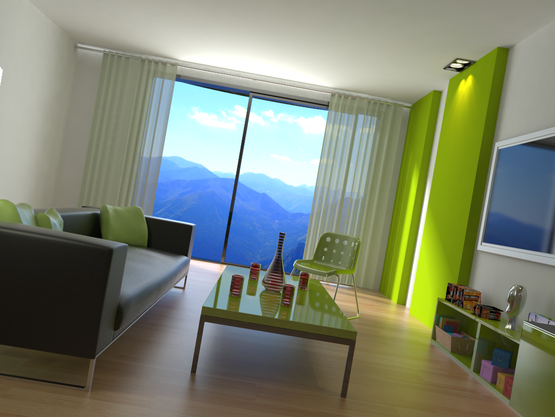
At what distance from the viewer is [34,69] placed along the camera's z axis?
18.1 ft

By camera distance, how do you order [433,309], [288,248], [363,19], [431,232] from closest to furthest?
[363,19] → [433,309] → [431,232] → [288,248]

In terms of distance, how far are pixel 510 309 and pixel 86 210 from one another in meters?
3.21

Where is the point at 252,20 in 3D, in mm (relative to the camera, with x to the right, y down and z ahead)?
(-237, -1803, 4628)

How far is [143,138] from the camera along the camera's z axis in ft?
21.4

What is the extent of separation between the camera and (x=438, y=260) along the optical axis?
4.77 metres

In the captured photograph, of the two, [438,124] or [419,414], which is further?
[438,124]

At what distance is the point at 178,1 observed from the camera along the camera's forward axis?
4.48 m

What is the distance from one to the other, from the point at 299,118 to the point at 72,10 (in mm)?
8159

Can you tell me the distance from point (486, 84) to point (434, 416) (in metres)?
3.09

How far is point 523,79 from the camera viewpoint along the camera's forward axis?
389cm

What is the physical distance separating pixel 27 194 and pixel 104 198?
0.97 m

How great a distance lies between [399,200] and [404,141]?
34.3 inches

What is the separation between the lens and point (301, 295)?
3281 millimetres

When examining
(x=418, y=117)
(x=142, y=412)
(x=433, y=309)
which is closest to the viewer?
(x=142, y=412)

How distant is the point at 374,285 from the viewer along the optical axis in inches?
265

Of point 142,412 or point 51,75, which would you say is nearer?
point 142,412

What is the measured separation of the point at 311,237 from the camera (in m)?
6.57

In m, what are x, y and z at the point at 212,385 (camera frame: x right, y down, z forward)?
(-0.32, 0.86, 2.33)

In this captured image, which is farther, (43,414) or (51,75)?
(51,75)

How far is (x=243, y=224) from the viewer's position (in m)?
12.9

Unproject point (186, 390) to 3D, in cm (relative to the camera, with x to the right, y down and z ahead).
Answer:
(-42, 84, 223)

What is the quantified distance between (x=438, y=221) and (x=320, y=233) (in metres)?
1.95
